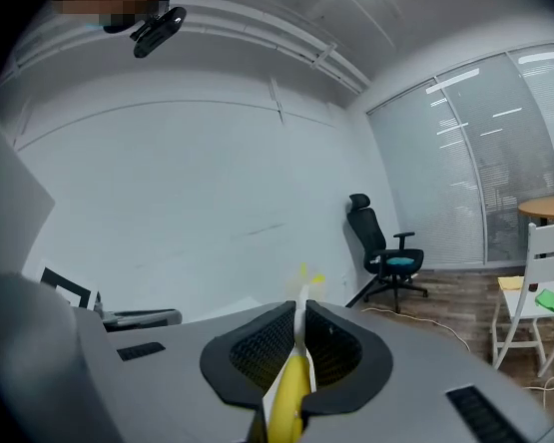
Q1. Using depth, how far is the spot at 426,151 from the spot at 338,201 (m)? A rough figure will do.
A1. 1.3 meters

Q2. So how far away from us is the spot at 302,121 in this picture (m)? A rough figure will do.
A2. 1.4 meters

Q3. Please give distance of the spot at 229,224 from the spot at 176,243. [m] A rough figure will do.
A3. 0.3 meters

Q4. Which of the two, the spot at 373,213 or the spot at 229,224, is further from the camera?
A4. the spot at 373,213

Q5. Q: distance between the spot at 180,175 and the spot at 302,121 (m)? A rough figure will do.
A5. 1.3 meters

Q6. What is the depth value of the spot at 176,243 (m)? A rough figure will do.
A6. 0.8 meters

Q7. Which would the camera see as farther away: the spot at 338,201 or the spot at 180,175?
A7. the spot at 338,201

Q8. Tell me the distance from the viewpoint to the spot at 426,151. [m] A rough figure will do.
A8. 1.2 meters

